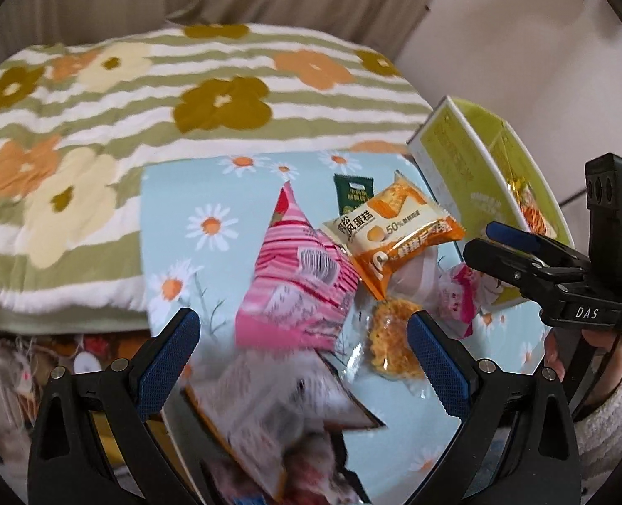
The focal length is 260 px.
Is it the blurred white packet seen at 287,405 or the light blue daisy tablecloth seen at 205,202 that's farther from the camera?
the light blue daisy tablecloth

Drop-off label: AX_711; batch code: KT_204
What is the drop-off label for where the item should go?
The drop-off label is AX_711.

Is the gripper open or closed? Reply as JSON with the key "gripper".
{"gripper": "open"}

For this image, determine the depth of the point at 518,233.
about 18.1 centimeters

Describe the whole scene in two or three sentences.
Assorted snack packets, including a pink one and an orange and cream one, lie on a light blue surface printed with daisies. A yellow-green and white box stands at the right, near a second black gripper and part of a person's hand. Behind them is a green and white striped cover with large orange, cream and mustard flowers.

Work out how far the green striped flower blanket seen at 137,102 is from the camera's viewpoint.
about 46.4 centimeters

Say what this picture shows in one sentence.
A gripper with dark blue pads is held over a light blue daisy-patterned surface with several snack packets on it, next to a striped, flowered bed cover.

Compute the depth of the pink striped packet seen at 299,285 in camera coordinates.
about 16.3 centimeters

